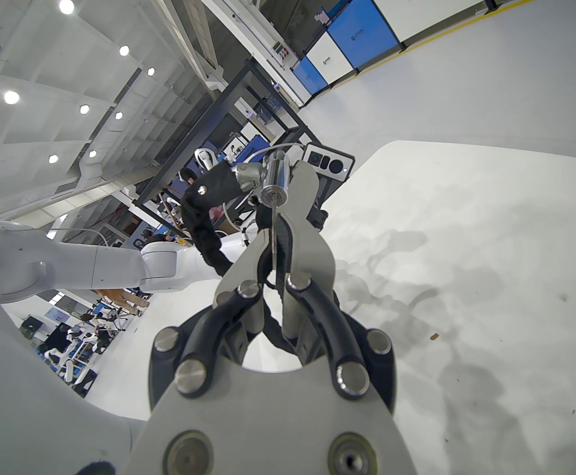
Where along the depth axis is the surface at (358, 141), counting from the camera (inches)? The surface at (358, 141) has a depth from the camera of 98.3 inches.
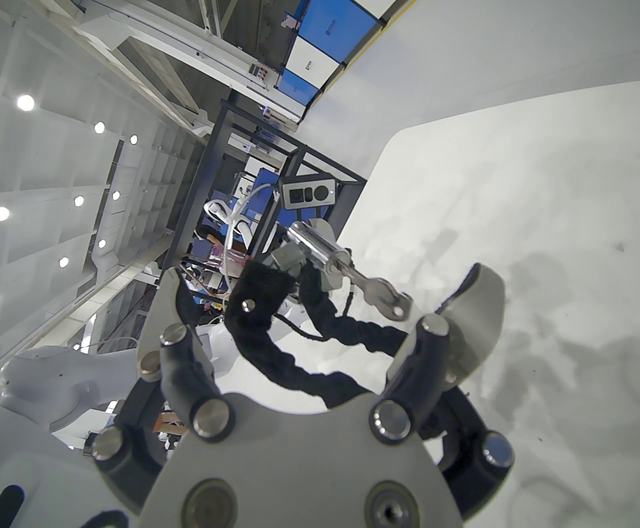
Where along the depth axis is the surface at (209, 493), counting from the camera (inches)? The surface at (209, 493) has a depth from the camera of 1.7 inches.
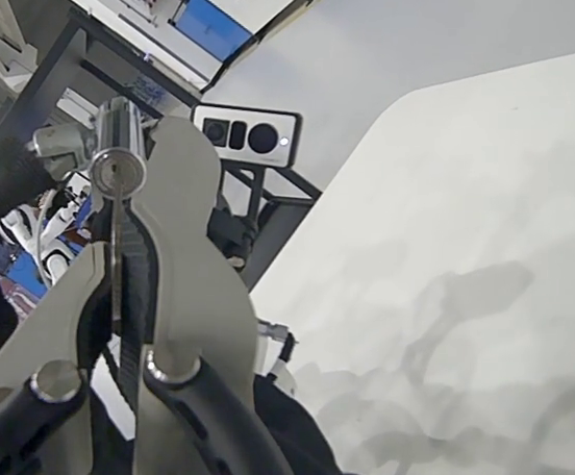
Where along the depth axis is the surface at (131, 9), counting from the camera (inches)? The surface at (131, 9) has a depth from the camera of 191.8 inches.
